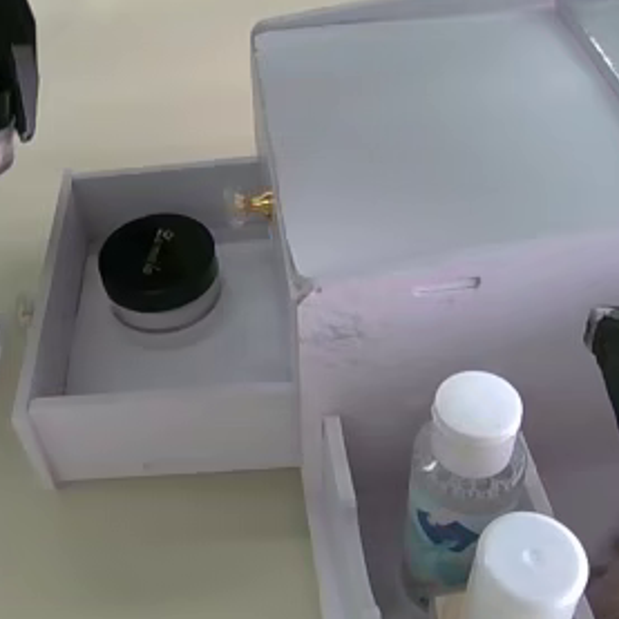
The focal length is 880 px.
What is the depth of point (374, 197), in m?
0.284
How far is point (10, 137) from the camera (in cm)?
29.6
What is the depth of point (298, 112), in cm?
32.7
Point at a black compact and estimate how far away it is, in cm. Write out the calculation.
Position in the image: (157, 262)
Opposite edges: (148, 215), (171, 331)
Span in pixels = √((171 - 148)² + (331 - 215)²) = 118 px
True span ≈ 5.5 cm
Distance from the camera = focal length × true span / span in pixels = 880 × 5.5 / 118 = 41.0 cm
